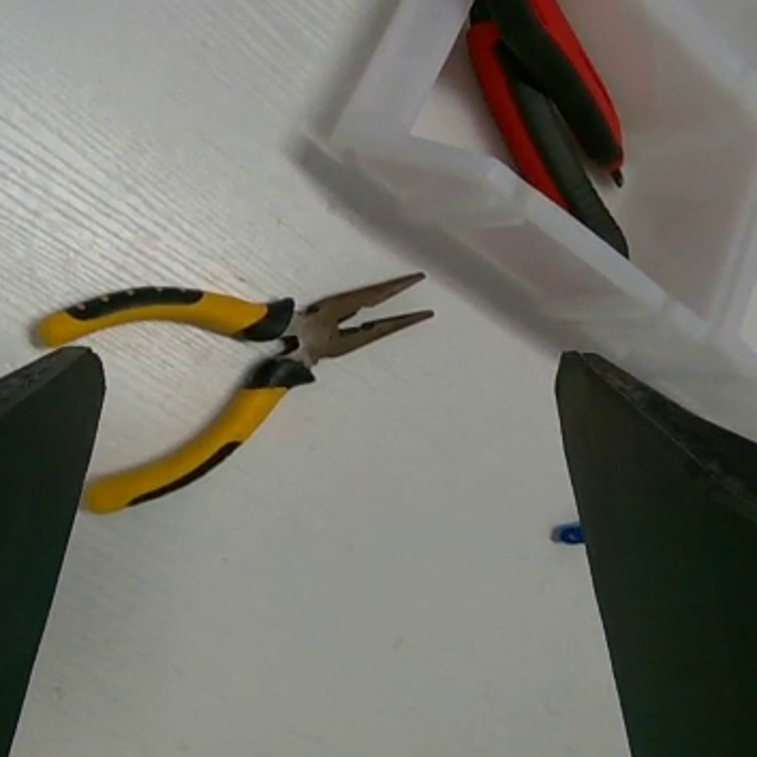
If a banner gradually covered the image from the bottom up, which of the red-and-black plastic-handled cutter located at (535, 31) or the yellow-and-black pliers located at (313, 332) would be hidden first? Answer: the yellow-and-black pliers
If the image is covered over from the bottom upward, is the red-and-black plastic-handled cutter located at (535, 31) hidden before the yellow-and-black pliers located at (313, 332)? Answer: no
